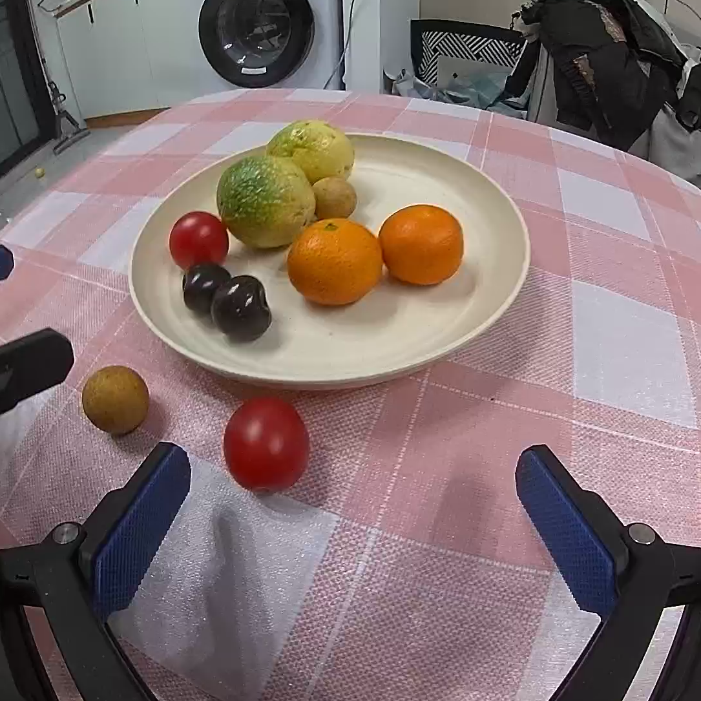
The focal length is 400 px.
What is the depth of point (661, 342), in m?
0.167
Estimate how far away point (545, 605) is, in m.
0.100
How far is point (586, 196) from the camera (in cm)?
25.9
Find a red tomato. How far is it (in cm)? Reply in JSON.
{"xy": [264, 436], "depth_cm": 12.0}
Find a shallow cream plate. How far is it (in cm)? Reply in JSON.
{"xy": [397, 328], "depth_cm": 17.5}
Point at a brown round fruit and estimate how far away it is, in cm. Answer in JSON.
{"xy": [114, 401], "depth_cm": 13.1}
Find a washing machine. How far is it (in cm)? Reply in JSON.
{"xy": [286, 45], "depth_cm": 110.9}
